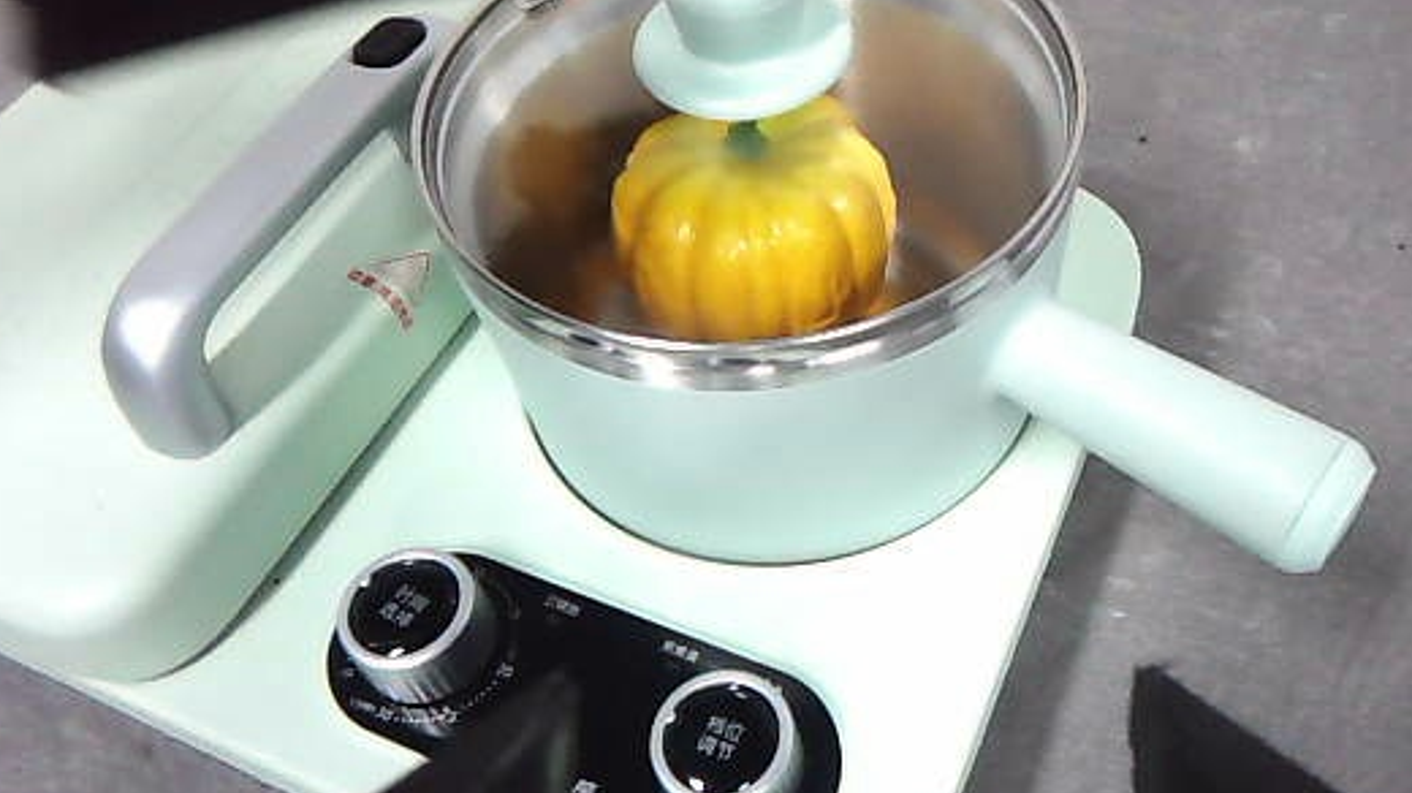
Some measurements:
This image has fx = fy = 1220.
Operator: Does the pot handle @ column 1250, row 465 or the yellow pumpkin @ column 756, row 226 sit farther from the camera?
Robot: yellow pumpkin
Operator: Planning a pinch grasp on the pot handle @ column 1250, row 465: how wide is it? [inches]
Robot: 1.1
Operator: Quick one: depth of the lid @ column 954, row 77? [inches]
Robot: 12.9
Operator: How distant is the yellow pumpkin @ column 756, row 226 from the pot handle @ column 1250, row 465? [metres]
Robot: 0.142
